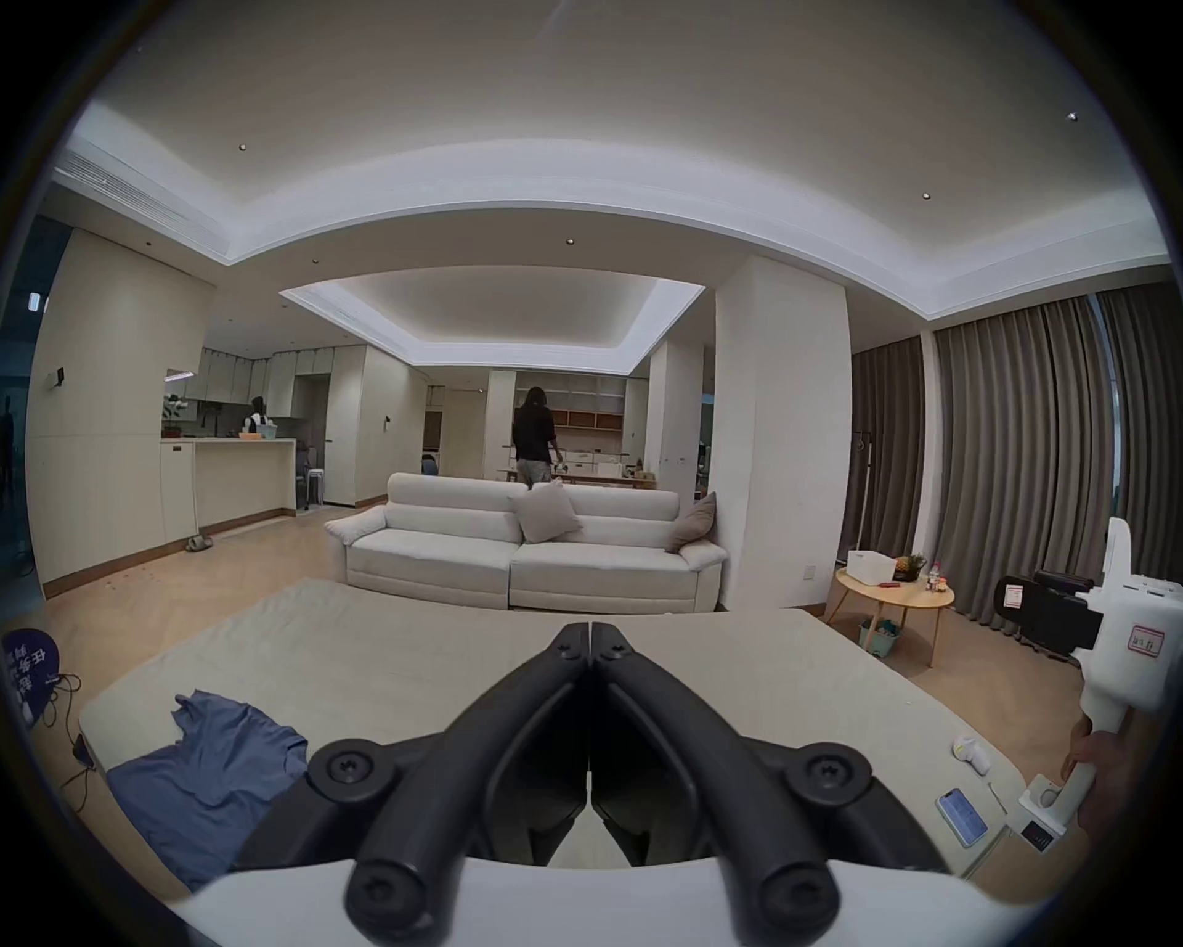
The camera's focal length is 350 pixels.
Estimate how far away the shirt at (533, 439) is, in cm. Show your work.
Actual size ≈ 56.2 cm
Edges: (533, 405), (533, 460)
Apparent size = 460 − 405 = 55 px
Depth = focal length × actual size / apparent size = 350 × 56.2 / 55 = 357.6 cm
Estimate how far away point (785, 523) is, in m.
1.928
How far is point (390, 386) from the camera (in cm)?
503.5
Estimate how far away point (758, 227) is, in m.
1.657
